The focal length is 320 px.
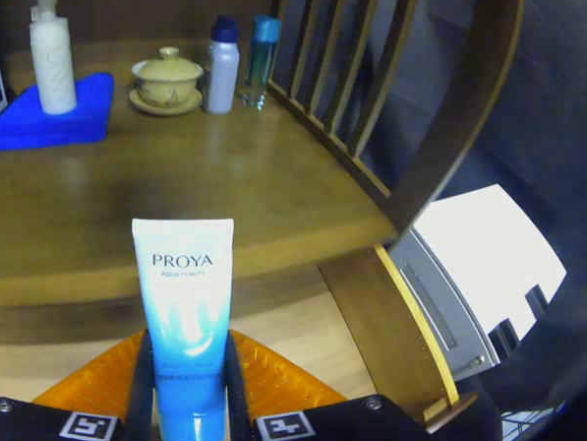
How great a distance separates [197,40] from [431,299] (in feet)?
1.92

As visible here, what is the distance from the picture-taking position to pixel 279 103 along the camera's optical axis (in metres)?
0.43

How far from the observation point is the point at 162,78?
28.4 centimetres

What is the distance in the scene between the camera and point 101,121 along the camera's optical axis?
0.899 ft

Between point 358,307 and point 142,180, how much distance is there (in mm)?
263

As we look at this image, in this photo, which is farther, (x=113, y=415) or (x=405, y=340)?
(x=405, y=340)

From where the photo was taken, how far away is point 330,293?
37.4 centimetres

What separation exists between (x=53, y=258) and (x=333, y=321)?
0.958 ft

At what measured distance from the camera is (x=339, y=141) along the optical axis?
0.36 meters

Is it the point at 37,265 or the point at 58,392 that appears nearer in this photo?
the point at 58,392

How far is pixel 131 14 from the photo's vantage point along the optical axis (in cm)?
29.4

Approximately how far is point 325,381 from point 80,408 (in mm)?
289

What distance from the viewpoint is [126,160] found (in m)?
0.27

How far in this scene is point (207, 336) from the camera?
0.12 metres

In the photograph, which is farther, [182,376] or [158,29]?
[158,29]

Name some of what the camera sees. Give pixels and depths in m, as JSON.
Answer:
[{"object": "blue-and-white tube", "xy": [184, 325], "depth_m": 0.114}, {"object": "white pump bottle", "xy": [52, 64], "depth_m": 0.220}, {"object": "folded blue cloth", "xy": [56, 113], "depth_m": 0.259}, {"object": "countertop", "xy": [100, 217], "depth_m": 0.216}, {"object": "teal cap", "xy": [265, 29], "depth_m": 0.318}, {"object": "saucer", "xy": [179, 109], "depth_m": 0.326}]

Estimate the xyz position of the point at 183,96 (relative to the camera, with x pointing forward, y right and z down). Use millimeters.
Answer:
(317, -115, -158)

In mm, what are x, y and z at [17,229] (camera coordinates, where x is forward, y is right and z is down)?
(178, -205, 12)
